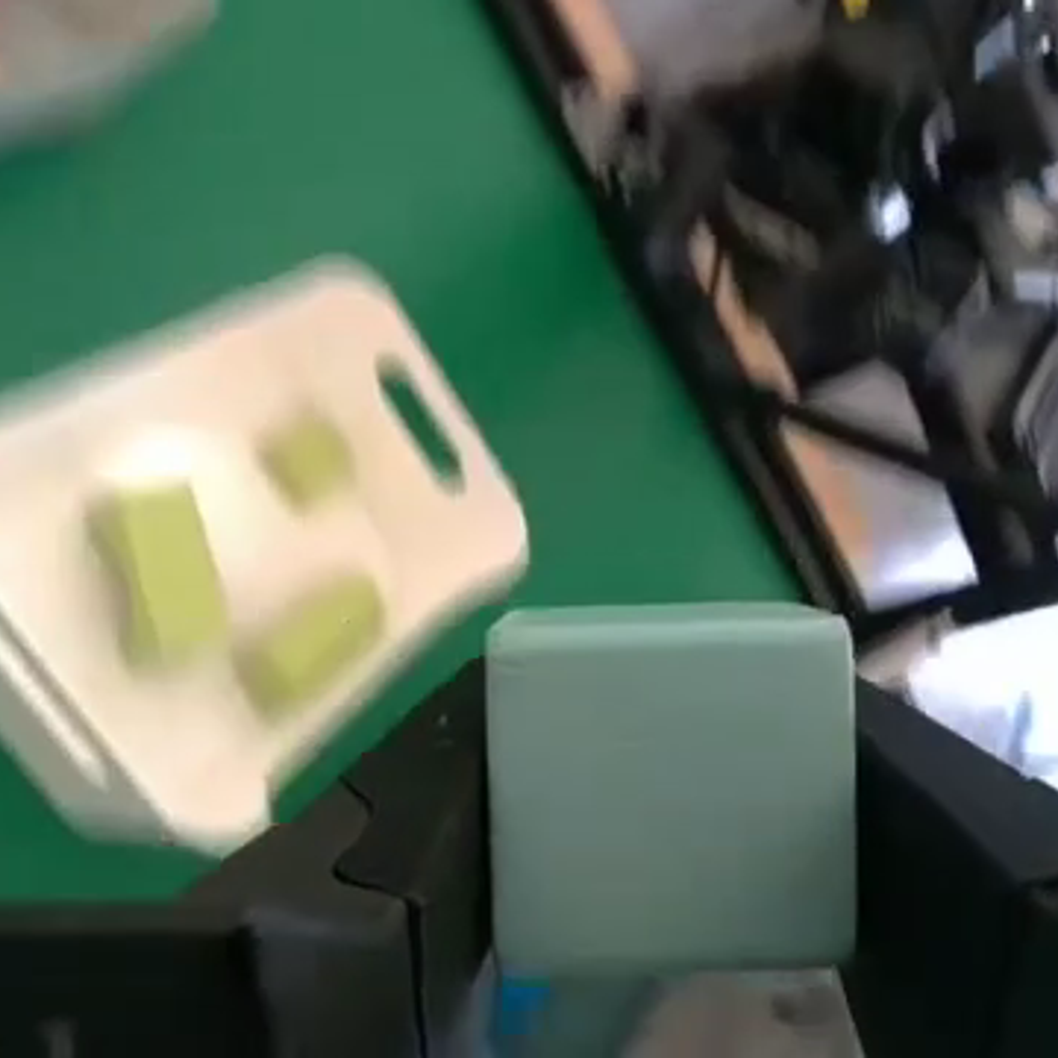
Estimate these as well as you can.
> Could you tell me the width of the pale mint green block in cm? A rough figure will do.
Just about 3 centimeters.
> distance from camera to the white bin at (304, 333) in cm? A rough figure will do.
Close to 36 centimeters.
